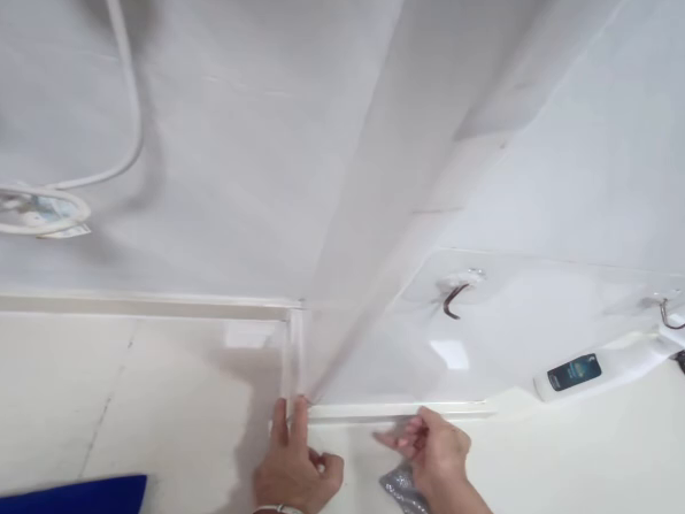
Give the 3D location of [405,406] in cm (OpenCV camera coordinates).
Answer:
(8.0, 25.2, 44.6)

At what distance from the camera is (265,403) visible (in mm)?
464

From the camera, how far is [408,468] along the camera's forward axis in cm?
41.5

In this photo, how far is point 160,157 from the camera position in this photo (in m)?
0.35

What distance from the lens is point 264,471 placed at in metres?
0.37

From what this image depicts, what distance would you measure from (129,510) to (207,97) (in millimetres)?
493

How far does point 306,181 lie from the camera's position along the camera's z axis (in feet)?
1.26

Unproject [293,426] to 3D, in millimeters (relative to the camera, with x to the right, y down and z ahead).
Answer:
(-55, 252, 401)

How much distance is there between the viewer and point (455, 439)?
38.3 cm

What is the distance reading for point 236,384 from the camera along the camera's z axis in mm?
486

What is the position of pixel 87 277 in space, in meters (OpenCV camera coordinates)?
(-0.302, 0.036, 0.477)

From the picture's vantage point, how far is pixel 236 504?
367 millimetres

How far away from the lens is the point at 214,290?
1.692 feet

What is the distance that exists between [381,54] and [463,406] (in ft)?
1.66

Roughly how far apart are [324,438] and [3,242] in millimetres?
455
